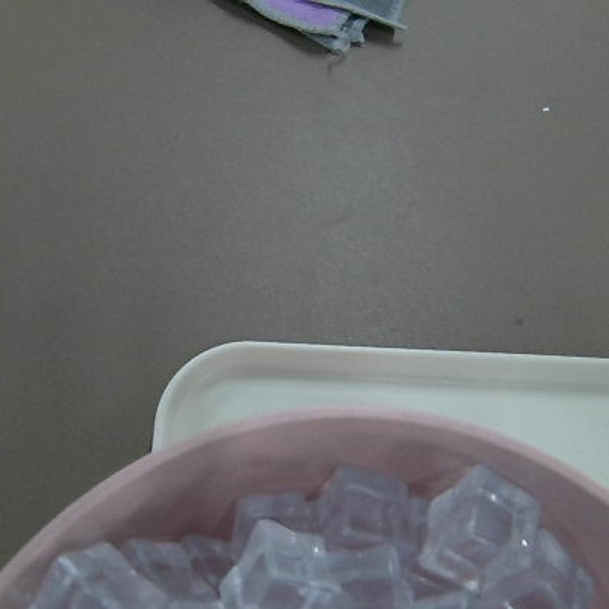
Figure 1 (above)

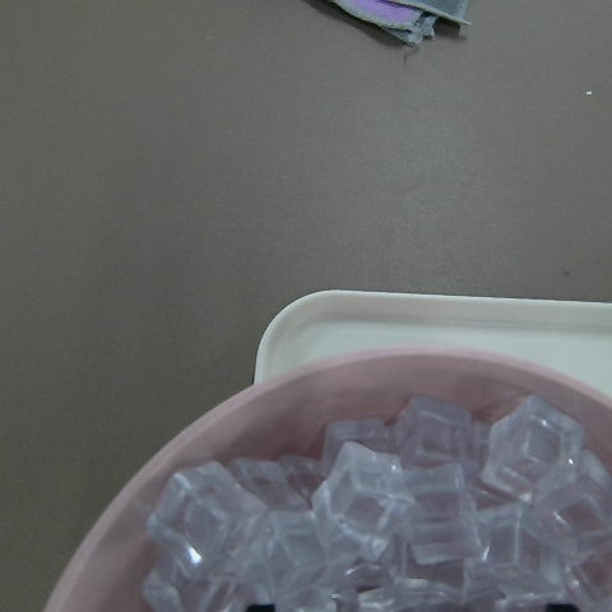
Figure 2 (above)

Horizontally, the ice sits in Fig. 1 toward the right.
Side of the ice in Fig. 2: right.
